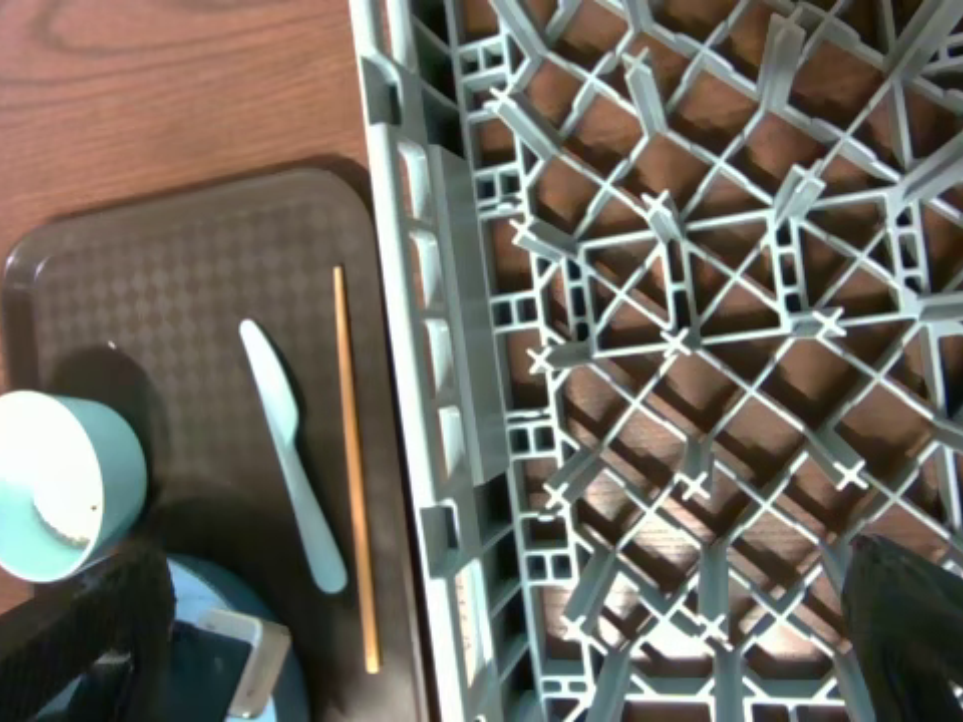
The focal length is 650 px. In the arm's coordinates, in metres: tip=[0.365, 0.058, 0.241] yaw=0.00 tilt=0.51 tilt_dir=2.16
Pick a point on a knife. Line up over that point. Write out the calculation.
Knife: pixel (295, 482)
Where the gripper would land: (658, 426)
Error right in the image ≈ -0.212 m
Error up in the image ≈ -0.043 m
Image right, in the arm's axes = (cos(yaw), sin(yaw)) = (cos(0.00), sin(0.00)) = (1.000, 0.000)
Image up, in the arm's axes = (-sin(yaw), cos(yaw)) = (0.000, 1.000)
Move = error right × image right + error up × image up = -0.212 × (1.000, 0.000) + (-0.043) × (0.000, 1.000) = (-0.212, -0.043) m
Goal = tip + move = (0.365, 0.058) + (-0.212, -0.043) = (0.153, 0.015) m
Distance to move = √((-0.212)² + (-0.043)²) = 0.216 m
Lined up before the move (within 0.02 m)? 0.216 ≥ 0.02, so no
